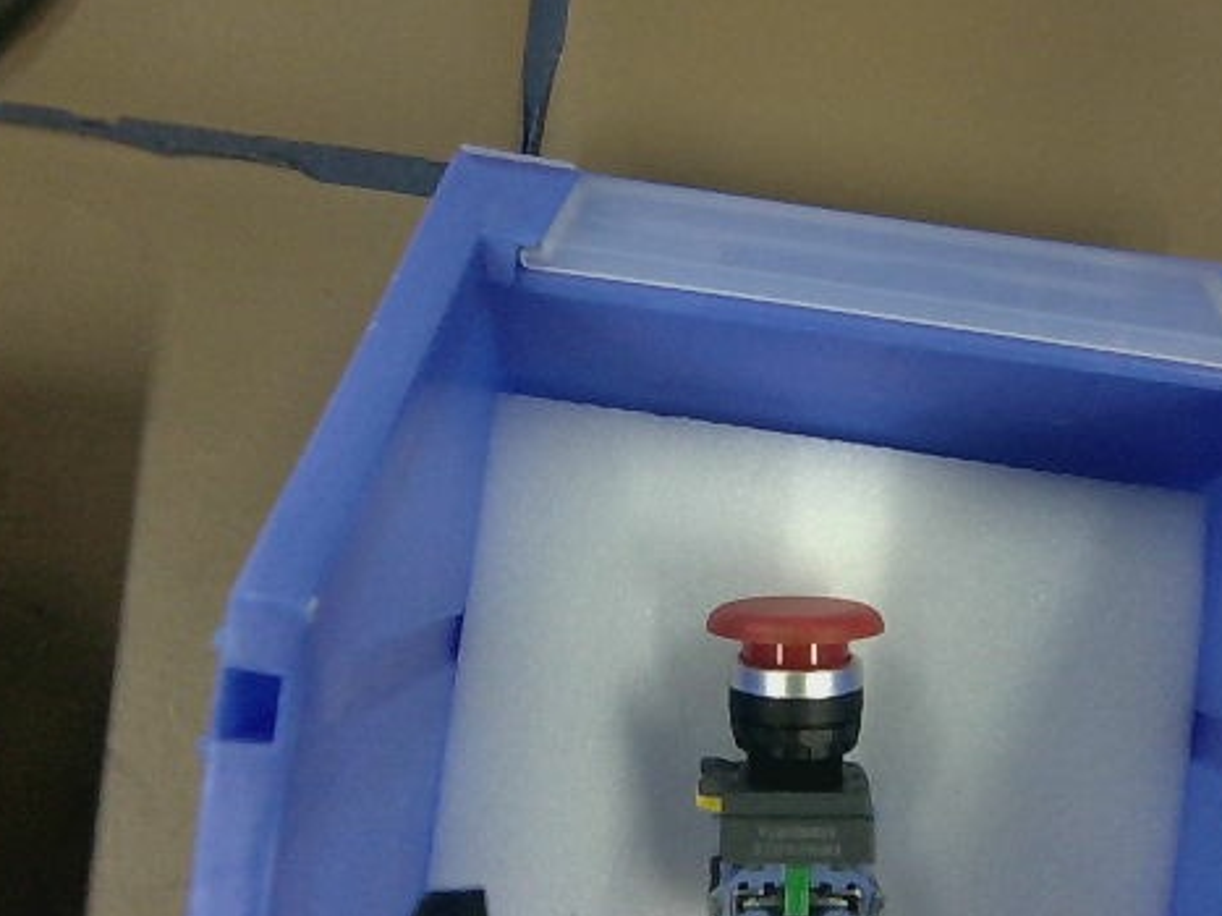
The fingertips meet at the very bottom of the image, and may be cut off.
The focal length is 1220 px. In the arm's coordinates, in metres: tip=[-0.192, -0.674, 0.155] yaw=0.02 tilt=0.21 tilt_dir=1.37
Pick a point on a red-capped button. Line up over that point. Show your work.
Red-capped button: at (791, 765)
Going straight down, the gripper lands at: (805, 801)
Error right in the image ≈ -0.002 m
Error up in the image ≈ 0.007 m
Image right, in the arm's axes = (cos(yaw), sin(yaw)) = (cos(0.02), sin(0.02)) = (1.000, 0.020)
Image up, in the arm's axes = (-sin(yaw), cos(yaw)) = (-0.020, 1.000)
Move = error right × image right + error up × image up = -0.002 × (1.000, 0.020) + 0.007 × (-0.020, 1.000) = (-0.002, 0.007) m
New position = tip + move = (-0.192, -0.674) + (-0.002, 0.007) = (-0.194, -0.667) m
Length of the move = √((-0.002)² + 0.007²) = 0.007 m
Already lined up (within 0.02 m)? 0.007 < 0.02, so yes
